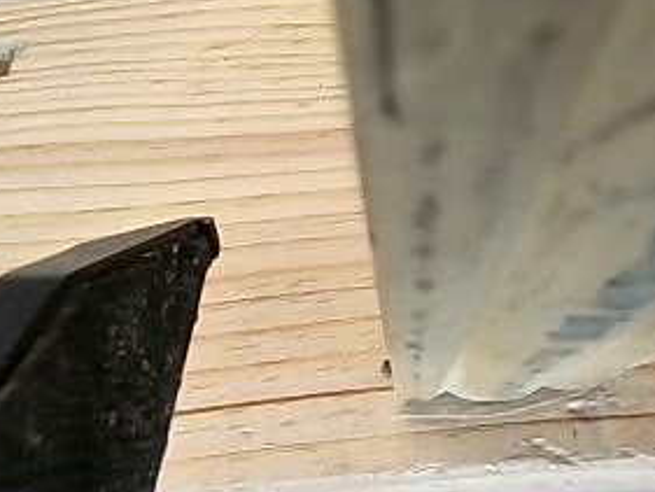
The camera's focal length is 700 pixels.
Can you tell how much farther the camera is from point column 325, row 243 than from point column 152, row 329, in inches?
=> 2.0 inches.
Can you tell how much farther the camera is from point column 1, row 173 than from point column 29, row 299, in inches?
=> 3.2 inches.
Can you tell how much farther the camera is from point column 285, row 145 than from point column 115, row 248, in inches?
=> 2.6 inches.
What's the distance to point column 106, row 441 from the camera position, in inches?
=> 3.0 inches.
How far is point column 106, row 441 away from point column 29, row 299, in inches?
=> 0.6 inches.
